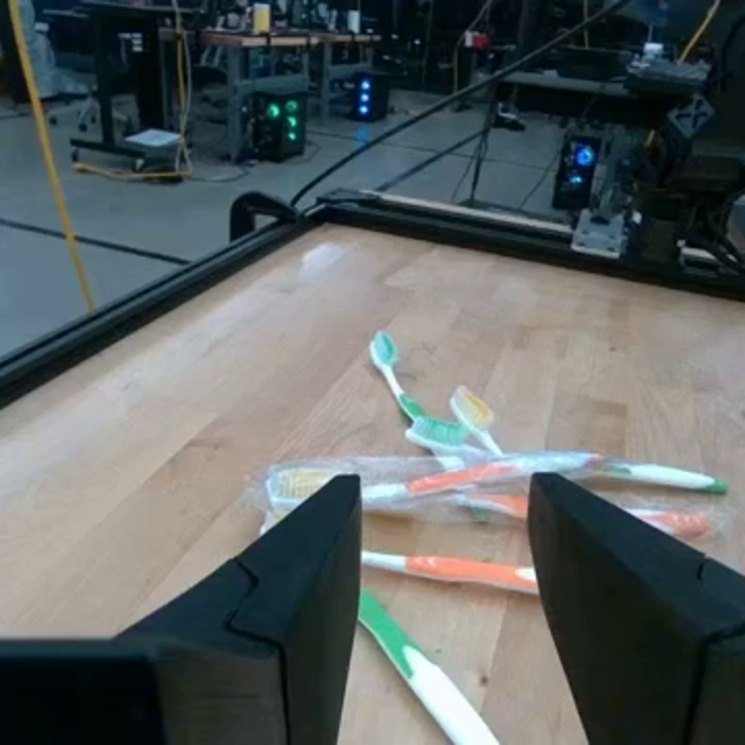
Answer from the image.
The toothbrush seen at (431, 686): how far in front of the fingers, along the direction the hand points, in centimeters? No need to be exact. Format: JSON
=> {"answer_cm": 9}
